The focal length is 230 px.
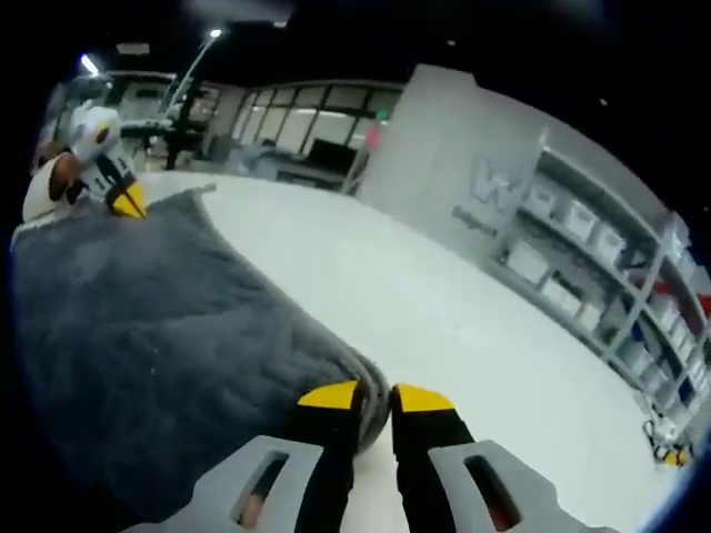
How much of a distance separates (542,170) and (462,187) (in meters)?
0.92

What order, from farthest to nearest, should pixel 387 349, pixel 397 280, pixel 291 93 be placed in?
1. pixel 291 93
2. pixel 397 280
3. pixel 387 349

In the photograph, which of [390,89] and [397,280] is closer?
[397,280]

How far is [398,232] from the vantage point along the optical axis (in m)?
0.69

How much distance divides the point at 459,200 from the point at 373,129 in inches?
48.90

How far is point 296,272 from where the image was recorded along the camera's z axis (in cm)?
25.2

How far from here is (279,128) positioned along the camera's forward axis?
4024 millimetres

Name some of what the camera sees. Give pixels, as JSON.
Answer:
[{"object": "towel", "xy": [144, 333]}]

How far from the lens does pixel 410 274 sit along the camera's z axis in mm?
404

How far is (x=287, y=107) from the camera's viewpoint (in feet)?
12.62

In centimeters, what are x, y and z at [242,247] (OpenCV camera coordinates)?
(-15.1, -3.4, 24.9)

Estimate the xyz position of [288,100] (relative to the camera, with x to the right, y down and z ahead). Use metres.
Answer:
(-1.768, -3.783, 3.805)

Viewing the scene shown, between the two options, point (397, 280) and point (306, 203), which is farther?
point (306, 203)

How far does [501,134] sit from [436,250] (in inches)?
88.18

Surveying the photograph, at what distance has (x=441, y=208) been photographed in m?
2.40

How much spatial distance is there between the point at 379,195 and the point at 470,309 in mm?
2469

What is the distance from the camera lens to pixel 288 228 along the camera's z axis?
36.4 cm

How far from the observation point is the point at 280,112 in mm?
3945
